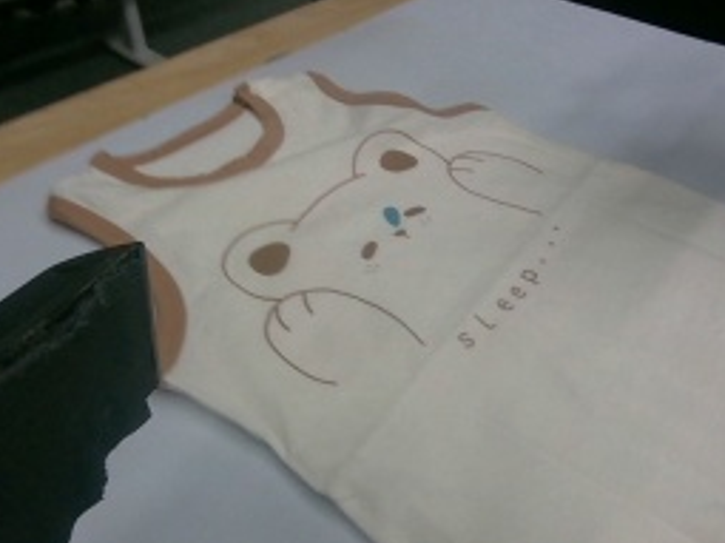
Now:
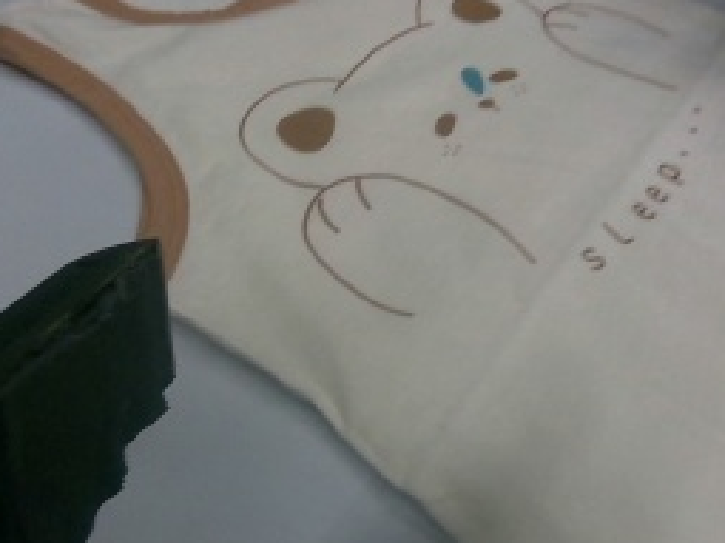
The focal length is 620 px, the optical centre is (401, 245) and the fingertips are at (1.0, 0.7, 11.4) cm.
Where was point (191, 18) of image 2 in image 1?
[189, 181]
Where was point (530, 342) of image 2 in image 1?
[416, 398]
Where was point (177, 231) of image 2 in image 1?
[177, 335]
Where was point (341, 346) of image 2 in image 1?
[287, 406]
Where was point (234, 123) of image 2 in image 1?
[218, 257]
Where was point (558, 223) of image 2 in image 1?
[443, 316]
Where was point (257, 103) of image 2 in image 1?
[235, 242]
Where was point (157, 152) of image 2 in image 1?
[164, 280]
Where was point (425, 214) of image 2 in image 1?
[350, 315]
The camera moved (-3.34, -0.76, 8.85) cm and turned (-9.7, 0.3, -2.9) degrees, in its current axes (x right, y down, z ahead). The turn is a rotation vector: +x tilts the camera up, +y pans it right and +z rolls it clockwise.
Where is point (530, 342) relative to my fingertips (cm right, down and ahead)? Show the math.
Same point in image 1: (416, 398)
Lens distortion: small
Without the rotation = (416, 398) rotated by (9.7, -0.3, 2.9) degrees = (407, 291)
Shift in x = 407 - 530 = -123 px
Pixels from centre = 407 - 401 = 6 px
Depth = (focal length · move right - pixels from centre · move ahead) / shift = (620 · (-3.34) - 6 · 8.85) / (-123) = (-2070.8 - 53.1) / (-123) = -2123.9 / (-123) = 17.3 cm
Right of the camera = (x - centre x) · depth / focal length = (530 - 401) · 17.3 / 620 = 3.6 cm
Down from the camera = (y - centre y) · depth / focal length = (342 - 245) · 17.3 / 620 = 2.7 cm
Offset = (right, down, depth) - fingertips = (3.6, 2.7, 17.3) - (1.0, 0.7, 11.4) = (2.6, 2.0, 5.9) cm
Between the fingers? no
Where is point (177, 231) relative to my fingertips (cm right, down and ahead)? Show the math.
Same point in image 1: (177, 335)
Lens distortion: small, but the shift is too small to rely on once the turn is undone
Depth ≈ 18.8 cm
Right of the camera = (x - centre x) · depth / focal length = (177 - 401) · 18.8 / 620 = -6.8 cm
Down from the camera = (y - centre y) · depth / focal length = (231 - 245) · 18.8 / 620 = -0.4 cm
Offset = (right, down, depth) - fingertips = (-6.8, -0.4, 18.8) - (1.0, 0.7, 11.4) = (-7.8, -1.1, 7.4) cm
Between the fingers? no
